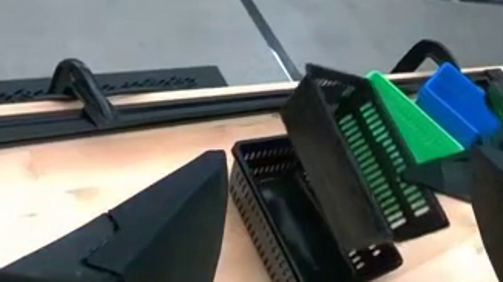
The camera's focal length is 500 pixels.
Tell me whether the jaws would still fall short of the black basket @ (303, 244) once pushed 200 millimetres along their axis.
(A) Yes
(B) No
A

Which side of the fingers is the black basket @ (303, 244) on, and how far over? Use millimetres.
Left 11 millimetres.

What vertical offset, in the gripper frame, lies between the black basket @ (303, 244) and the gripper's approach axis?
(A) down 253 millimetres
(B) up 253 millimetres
A

